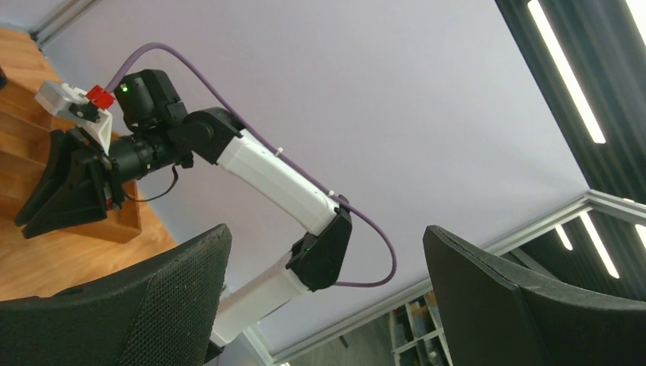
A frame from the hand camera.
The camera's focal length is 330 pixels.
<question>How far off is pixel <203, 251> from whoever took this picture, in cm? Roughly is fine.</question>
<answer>11 cm</answer>
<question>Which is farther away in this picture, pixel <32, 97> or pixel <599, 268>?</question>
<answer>pixel <599, 268></answer>
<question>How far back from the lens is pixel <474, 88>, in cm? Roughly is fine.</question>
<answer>75 cm</answer>
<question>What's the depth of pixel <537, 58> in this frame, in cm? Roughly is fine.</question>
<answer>245 cm</answer>
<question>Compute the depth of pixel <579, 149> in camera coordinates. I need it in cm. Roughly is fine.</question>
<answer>246 cm</answer>
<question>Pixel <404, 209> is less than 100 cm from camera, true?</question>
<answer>yes</answer>
